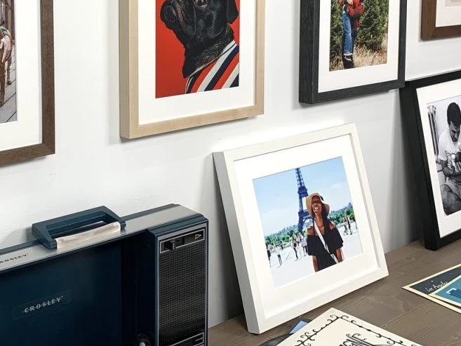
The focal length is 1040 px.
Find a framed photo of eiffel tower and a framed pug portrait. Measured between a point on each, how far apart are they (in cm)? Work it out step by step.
Framed photo of eiffel tower: pixel (299, 223), depth ≈ 193.5 cm
Framed pug portrait: pixel (189, 16), depth ≈ 178.9 cm
Offset in the image plane ≈ 43.4 cm
Depth offset = 193.5 - 178.9 = 14.6 cm
Distance = √(offset in the image plane² + depth offset²) = √(43.4² + 14.6²) = 45.8 cm
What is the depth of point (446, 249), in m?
2.207
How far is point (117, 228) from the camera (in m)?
1.649
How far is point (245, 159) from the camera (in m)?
1.885
